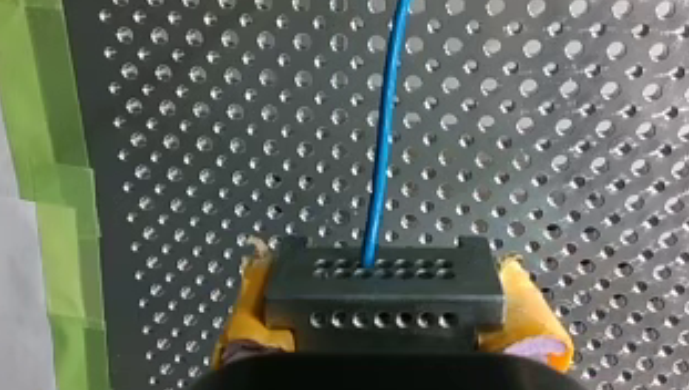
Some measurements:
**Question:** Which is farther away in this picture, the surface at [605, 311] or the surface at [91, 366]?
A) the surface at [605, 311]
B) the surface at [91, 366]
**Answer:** B) the surface at [91, 366]

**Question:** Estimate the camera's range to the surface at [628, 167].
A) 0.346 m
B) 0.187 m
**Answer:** A) 0.346 m

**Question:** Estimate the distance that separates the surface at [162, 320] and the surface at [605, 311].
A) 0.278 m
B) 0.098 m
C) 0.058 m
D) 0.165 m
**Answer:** A) 0.278 m

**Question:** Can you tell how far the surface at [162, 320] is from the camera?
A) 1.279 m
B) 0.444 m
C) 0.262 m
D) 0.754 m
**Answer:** B) 0.444 m

